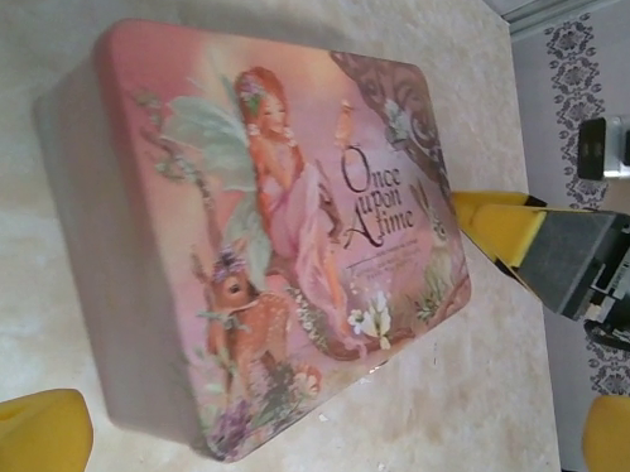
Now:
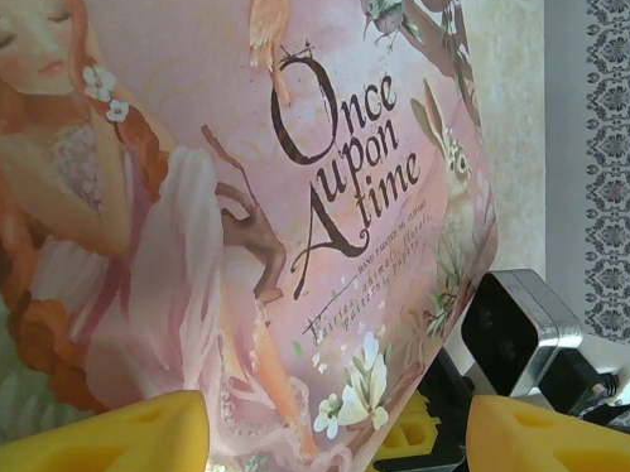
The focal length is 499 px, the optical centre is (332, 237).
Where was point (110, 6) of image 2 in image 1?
[293, 108]
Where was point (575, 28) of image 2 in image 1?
[554, 169]
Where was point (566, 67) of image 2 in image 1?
[548, 199]
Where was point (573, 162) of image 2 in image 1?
hidden
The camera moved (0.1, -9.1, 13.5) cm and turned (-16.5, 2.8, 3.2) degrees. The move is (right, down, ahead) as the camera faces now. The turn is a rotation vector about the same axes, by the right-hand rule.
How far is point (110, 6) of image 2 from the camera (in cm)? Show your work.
Match in image 1: (293, 108)
Lens distortion: small
Without the rotation = (293, 108) rotated by (16.5, -2.8, -3.2) degrees = (249, -60)
Parallax in x = 249 − 110 = 139 px
Pixels from centre = 249 − 332 = -83 px
Depth = (focal length × move right − pixels from centre × move ahead) ÷ parallax = (499 × 0.1 − (-83) × 13.5) ÷ 139 = (49.9 − (-1120.5)) ÷ 139 = 1170.4 ÷ 139 = 8.4 cm
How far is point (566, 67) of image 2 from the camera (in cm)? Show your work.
Match in image 1: (548, 199)
Lens distortion: small
Without the rotation = (548, 199) rotated by (16.5, -2.8, -3.2) degrees = (527, 37)
Parallax in x = 527 − 566 = -39 px
Pixels from centre = 527 − 332 = 195 px
Depth = (focal length × move right − pixels from centre × move ahead) ÷ parallax = (499 × 0.1 − 195 × 13.5) ÷ (-39) = (49.9 − 2632.5) ÷ (-39) = -2582.6 ÷ (-39) = 66.2 cm
